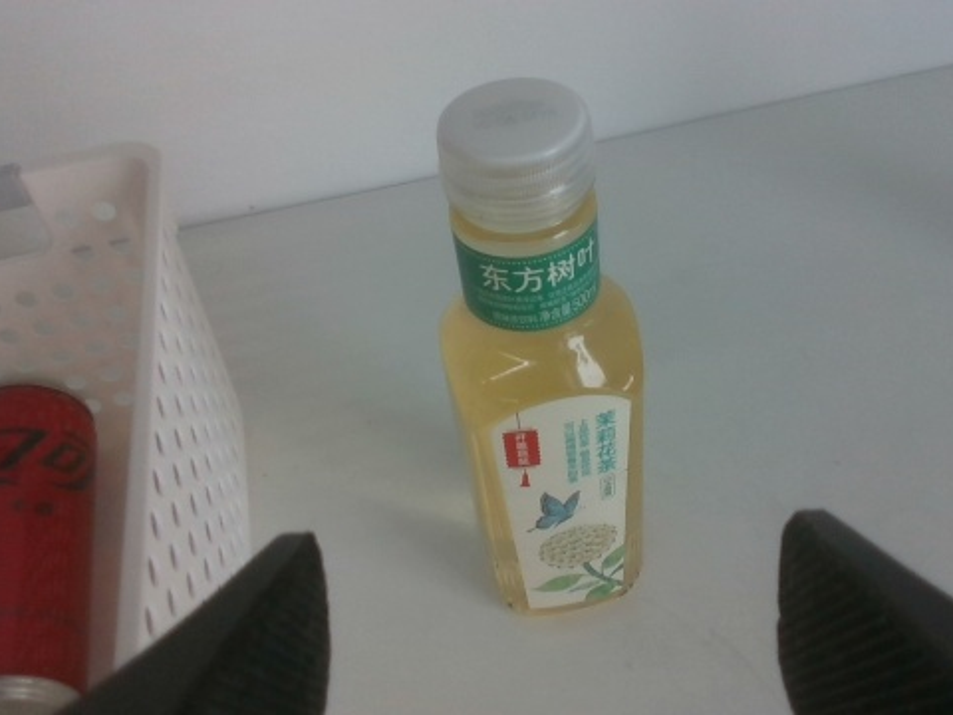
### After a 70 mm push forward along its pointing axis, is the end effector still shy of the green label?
yes

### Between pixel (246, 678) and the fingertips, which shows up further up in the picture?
the fingertips

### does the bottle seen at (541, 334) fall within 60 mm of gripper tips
no

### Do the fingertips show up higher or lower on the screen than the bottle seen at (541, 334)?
lower

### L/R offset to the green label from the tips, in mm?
left 5

